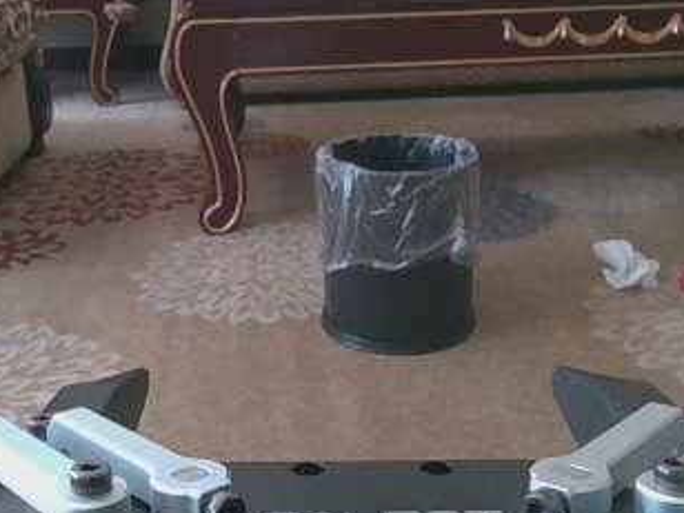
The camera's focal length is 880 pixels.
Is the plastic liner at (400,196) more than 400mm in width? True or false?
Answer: False.
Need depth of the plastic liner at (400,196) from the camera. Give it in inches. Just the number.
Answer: 44.9
